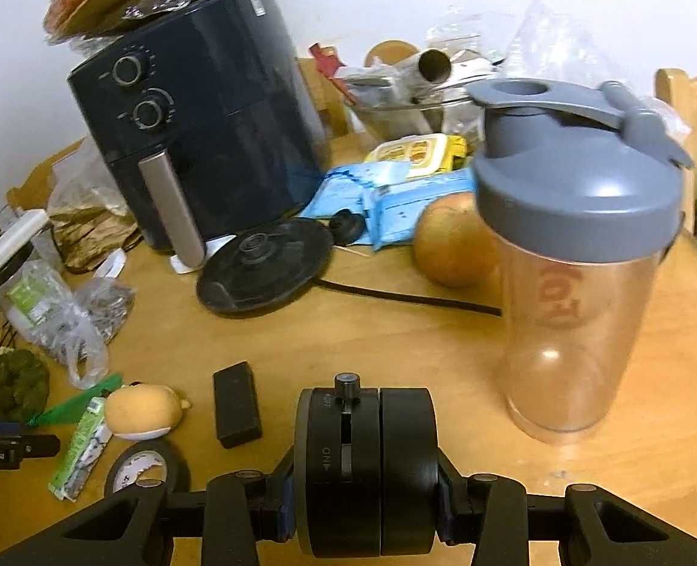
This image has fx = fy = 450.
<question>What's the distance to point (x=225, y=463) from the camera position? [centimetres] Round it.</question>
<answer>26 centimeters.</answer>
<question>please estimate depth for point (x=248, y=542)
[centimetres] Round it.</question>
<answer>6 centimeters.</answer>
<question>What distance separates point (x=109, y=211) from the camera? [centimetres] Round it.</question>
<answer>46 centimeters.</answer>
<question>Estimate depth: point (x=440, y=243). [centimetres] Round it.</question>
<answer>30 centimeters.</answer>
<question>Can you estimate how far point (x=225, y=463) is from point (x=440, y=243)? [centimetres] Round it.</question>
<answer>20 centimeters.</answer>
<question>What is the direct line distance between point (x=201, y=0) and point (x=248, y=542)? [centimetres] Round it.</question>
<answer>37 centimeters.</answer>
